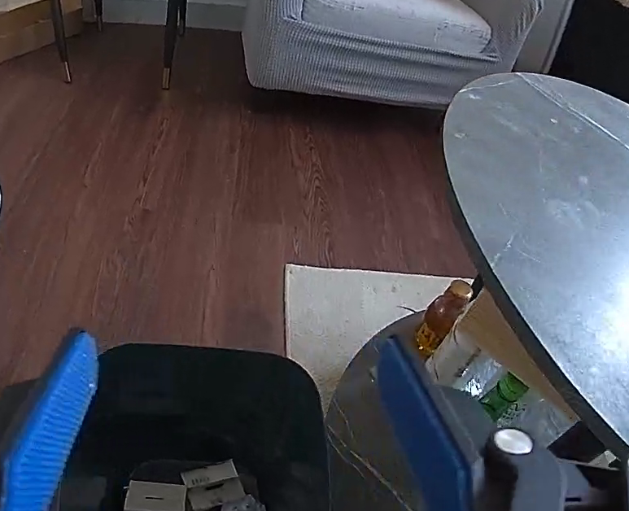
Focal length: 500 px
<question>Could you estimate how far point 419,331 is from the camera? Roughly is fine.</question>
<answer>67 cm.</answer>
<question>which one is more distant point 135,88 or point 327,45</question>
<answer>Point 135,88.</answer>
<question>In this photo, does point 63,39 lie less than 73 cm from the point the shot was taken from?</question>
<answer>No.</answer>
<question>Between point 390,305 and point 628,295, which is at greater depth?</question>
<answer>Point 390,305.</answer>
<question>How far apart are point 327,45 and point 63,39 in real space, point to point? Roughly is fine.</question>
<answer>73 cm.</answer>
